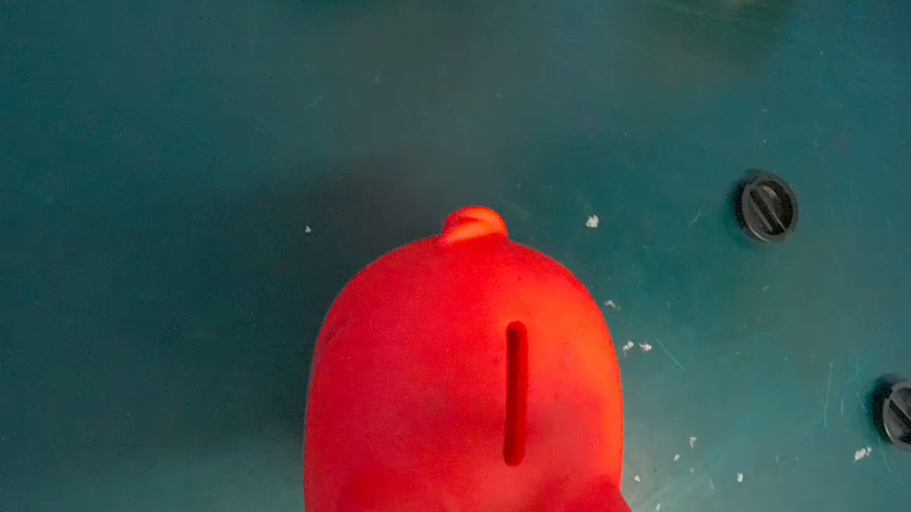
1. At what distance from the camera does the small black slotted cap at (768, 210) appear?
26.1 cm, roughly.
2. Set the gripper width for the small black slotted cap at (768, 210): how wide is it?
3.6 cm wide.
